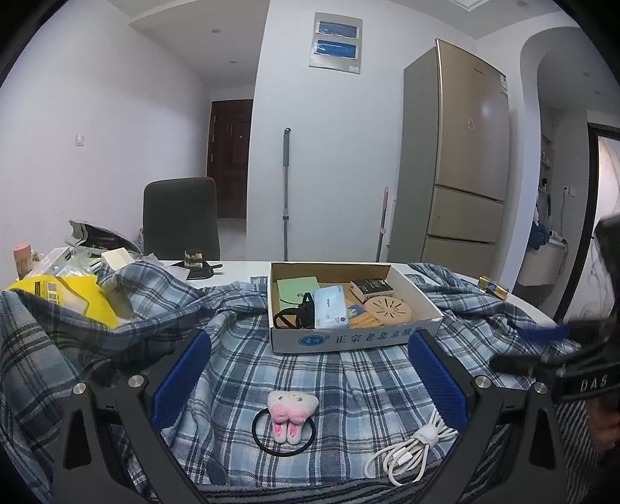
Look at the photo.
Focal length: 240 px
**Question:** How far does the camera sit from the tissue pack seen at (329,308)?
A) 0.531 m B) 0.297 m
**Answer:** B

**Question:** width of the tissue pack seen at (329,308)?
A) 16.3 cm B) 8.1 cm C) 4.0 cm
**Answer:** C

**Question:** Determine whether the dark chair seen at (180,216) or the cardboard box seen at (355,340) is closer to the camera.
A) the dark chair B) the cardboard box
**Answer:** B

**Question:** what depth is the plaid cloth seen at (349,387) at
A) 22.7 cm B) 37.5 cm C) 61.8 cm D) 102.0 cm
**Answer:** A

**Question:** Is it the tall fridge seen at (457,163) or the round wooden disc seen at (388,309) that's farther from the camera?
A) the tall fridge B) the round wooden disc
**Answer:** A

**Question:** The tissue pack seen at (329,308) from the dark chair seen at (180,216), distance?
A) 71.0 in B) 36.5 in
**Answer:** B

